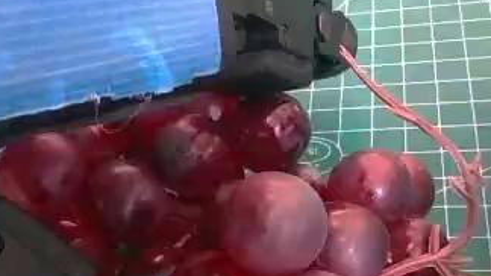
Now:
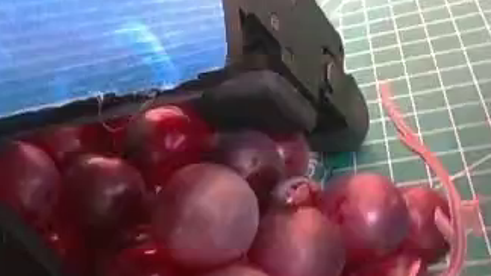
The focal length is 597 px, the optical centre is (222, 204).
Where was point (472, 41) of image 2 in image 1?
out of view
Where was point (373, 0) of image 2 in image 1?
out of view
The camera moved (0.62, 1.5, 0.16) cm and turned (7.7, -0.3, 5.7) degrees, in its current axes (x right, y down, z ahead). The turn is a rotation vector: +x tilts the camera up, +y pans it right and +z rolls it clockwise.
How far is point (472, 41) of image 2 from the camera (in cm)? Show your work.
Match in image 1: out of view, so can't triangulate
Estimated depth ≈ 20.3 cm
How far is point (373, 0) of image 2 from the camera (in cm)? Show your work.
Match in image 1: out of view, so can't triangulate
Estimated depth ≈ 24.6 cm
